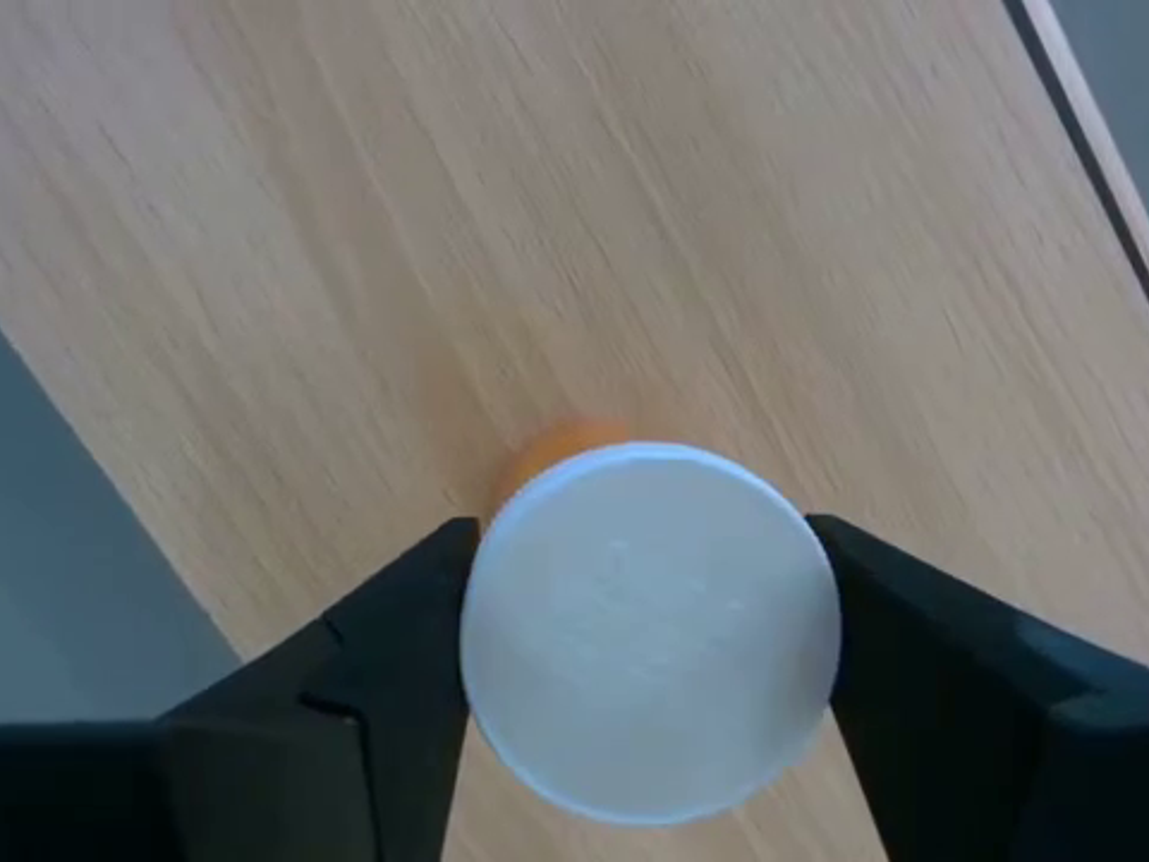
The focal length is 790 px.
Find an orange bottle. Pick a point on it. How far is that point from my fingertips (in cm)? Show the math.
Where the fingertips would meet: pixel (662, 561), depth ≈ 10.9 cm
Orange bottle: pixel (647, 628), depth ≈ 8.7 cm
Ahead = object depth − fingertip depth = 8.7 − 10.9 = -2.2 cm
Right of the fingertips ≈ -0.4 cm
Down from the fingertips ≈ 0.4 cm
Straight-line distance = √(ahead² + right² + down²) = √((-2.2)² + (-0.4)² + 0.4²) = 2.3 cm
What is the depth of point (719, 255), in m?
0.15
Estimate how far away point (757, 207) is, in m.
0.15
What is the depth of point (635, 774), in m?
0.09
